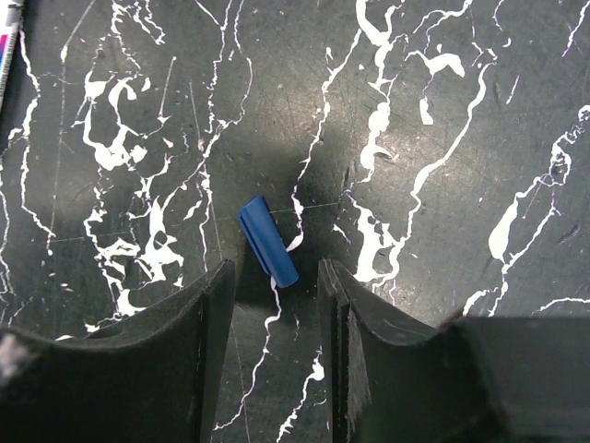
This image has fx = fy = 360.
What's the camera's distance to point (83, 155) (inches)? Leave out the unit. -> 6.6
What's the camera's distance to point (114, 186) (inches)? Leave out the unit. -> 6.7
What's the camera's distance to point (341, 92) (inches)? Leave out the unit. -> 6.1
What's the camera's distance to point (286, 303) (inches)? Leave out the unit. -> 6.9
